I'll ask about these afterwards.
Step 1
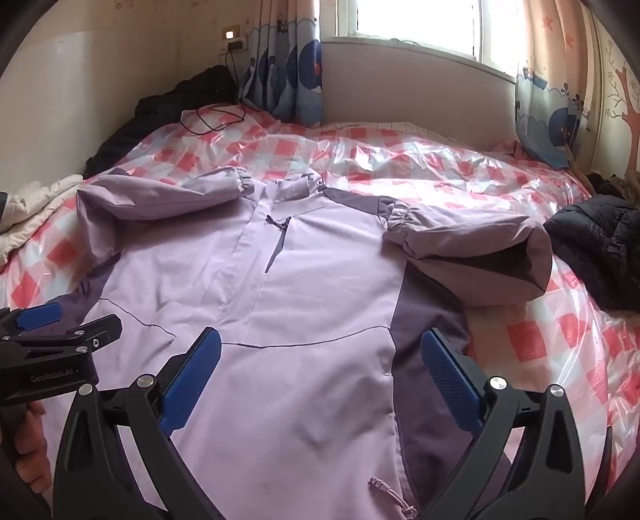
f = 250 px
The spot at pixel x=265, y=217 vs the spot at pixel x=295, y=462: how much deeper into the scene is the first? Approximately 9.8 inches
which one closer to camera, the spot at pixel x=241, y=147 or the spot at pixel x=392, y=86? The spot at pixel x=241, y=147
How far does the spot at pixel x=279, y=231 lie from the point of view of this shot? Approximately 14.0 inches
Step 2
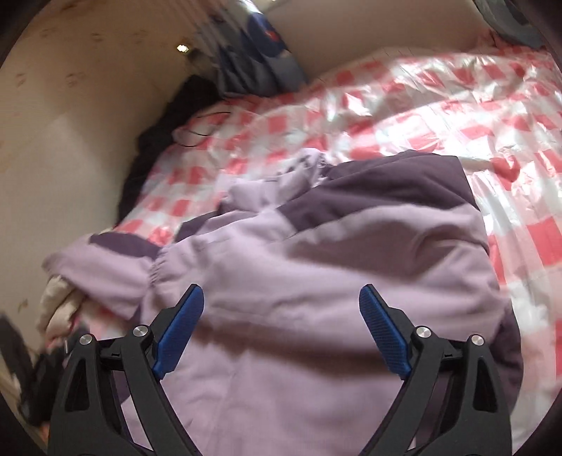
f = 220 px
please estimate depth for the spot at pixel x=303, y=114 Approximately 18.9 inches
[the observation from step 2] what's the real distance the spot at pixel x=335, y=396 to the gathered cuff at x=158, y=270 Approximately 11.4 inches
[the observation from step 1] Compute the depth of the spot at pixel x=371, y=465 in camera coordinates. Approximately 5.2 inches
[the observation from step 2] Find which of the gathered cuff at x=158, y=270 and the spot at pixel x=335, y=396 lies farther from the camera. The gathered cuff at x=158, y=270
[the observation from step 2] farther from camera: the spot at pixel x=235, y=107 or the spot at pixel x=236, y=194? The spot at pixel x=235, y=107
